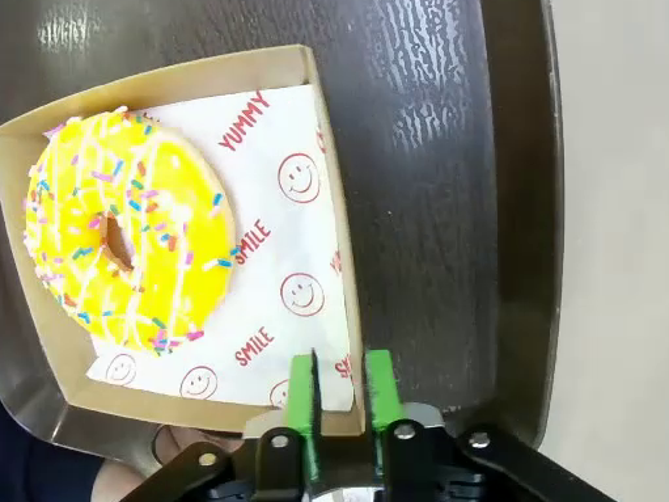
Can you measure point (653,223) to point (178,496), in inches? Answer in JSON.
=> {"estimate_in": 16.6}
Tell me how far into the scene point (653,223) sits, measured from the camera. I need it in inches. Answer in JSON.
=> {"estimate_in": 13.9}
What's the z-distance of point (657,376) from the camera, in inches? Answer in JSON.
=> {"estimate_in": 15.6}
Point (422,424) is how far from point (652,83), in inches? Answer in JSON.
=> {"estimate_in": 14.7}
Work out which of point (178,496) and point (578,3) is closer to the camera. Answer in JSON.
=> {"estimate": "point (178,496)"}
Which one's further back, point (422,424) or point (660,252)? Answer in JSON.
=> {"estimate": "point (660,252)"}
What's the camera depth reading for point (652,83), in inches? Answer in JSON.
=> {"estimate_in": 12.5}
